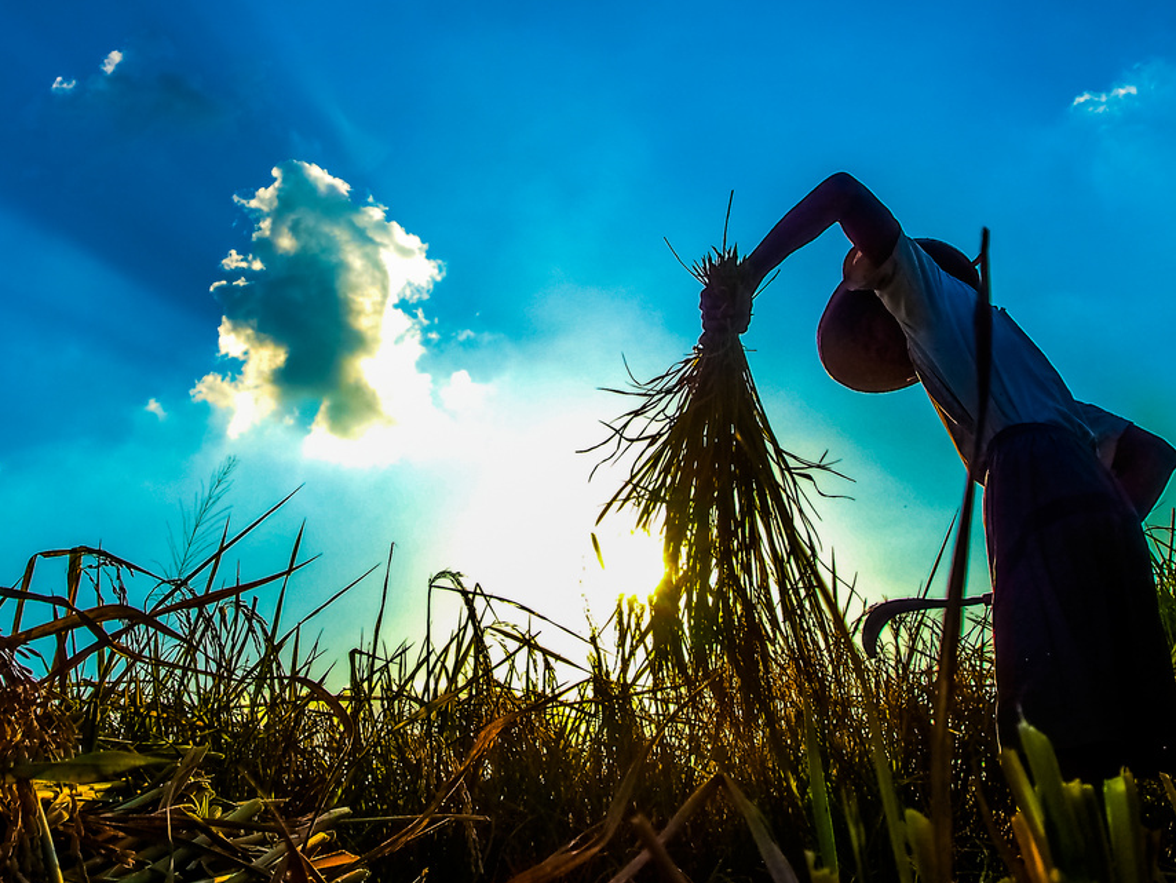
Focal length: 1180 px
Query: distance the conical straw hat located at 876,332 and the farmer located at 1023,473
A) 29 centimetres
B) 59 centimetres
Result: B
Query: For the farmer and the conical straw hat, whose distance to the camera is larger?
A) the farmer
B) the conical straw hat
Result: B
Query: Distance of the white shirt from camera < 300 centimetres?
A) Yes
B) No
Result: A
